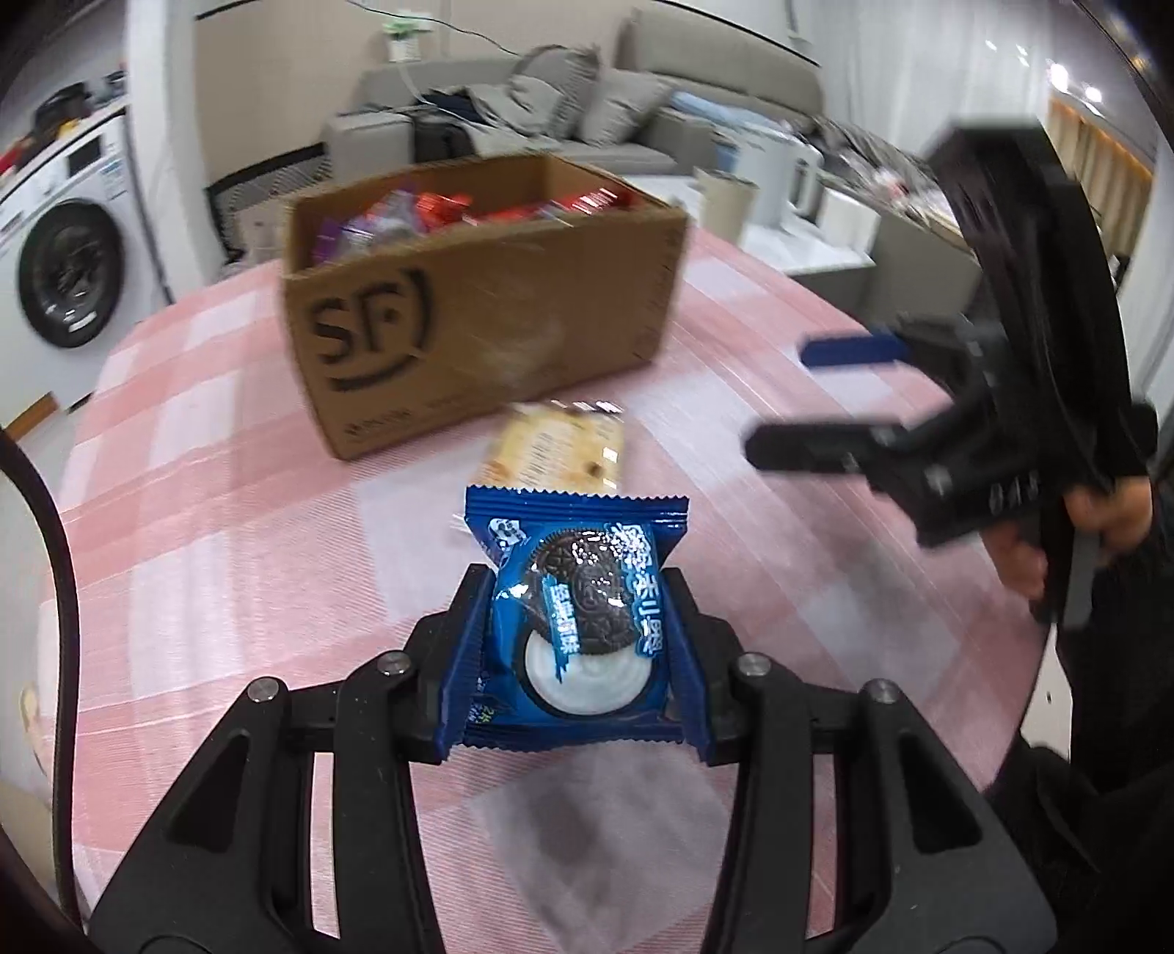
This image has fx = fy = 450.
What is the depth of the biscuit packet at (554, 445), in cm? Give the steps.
Physical size ≈ 7.2 cm
Edge pixels: (493, 441), (622, 450)
Size in pixels = √((622 − 493)² + (450 − 441)²) = 129 px
Distance from the camera = focal length × physical size / size in pixels = 450 × 7.2 / 129 = 25.1 cm
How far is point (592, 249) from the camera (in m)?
0.244
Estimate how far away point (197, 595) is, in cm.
16.9
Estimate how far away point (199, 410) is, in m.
0.280
